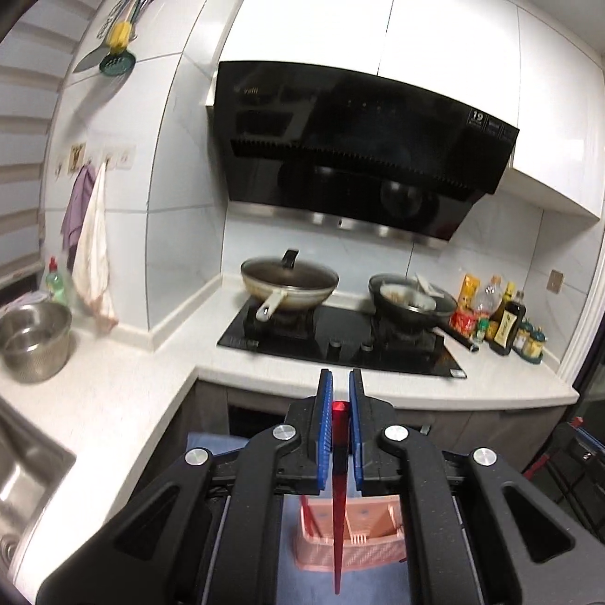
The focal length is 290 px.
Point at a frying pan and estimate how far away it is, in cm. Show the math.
Pixel: (292, 284)
Endpoints: (284, 255), (299, 310)
Size in pixels = √((299 - 284)² + (310 - 255)²) = 57 px
True size ≈ 17.4 cm
Depth = focal length · true size / size in pixels = 290 · 17.4 / 57 = 88.5 cm
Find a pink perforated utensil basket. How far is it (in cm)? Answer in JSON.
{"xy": [374, 534], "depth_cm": 33.7}
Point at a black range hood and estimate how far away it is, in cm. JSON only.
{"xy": [320, 141], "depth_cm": 71.7}
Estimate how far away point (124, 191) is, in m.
0.493
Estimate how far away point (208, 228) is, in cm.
92.9
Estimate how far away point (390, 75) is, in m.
0.584
